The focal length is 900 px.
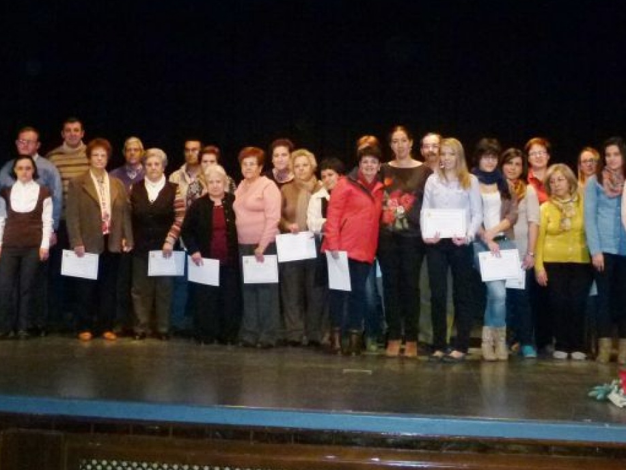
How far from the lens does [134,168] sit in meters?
6.36

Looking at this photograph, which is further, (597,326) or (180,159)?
(180,159)

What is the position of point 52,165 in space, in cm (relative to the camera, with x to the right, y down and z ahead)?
(-182, -49, 624)

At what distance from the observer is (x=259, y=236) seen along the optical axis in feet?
18.9

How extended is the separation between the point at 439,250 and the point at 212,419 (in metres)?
2.31

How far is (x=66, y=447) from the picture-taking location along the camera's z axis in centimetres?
332

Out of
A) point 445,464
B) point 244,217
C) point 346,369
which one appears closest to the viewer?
point 445,464

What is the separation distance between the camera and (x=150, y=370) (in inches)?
179

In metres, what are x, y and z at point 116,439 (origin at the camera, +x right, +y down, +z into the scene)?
(-0.73, 0.76, 3.32)

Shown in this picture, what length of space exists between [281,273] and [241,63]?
252 centimetres

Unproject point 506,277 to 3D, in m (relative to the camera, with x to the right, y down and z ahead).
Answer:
(1.13, 0.25, 5.26)

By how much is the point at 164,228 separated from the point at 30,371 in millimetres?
1781

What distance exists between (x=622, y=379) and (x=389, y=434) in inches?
46.5

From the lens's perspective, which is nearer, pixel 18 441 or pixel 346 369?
pixel 18 441

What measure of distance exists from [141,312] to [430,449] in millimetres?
3170

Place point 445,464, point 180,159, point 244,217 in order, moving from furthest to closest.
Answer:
point 180,159
point 244,217
point 445,464

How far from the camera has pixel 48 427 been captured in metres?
3.45

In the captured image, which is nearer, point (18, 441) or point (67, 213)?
point (18, 441)

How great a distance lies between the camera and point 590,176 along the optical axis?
18.4ft

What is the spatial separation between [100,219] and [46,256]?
0.44 meters

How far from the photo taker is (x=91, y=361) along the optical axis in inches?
190

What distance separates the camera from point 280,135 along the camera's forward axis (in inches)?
295

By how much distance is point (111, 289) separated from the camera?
6.04 meters
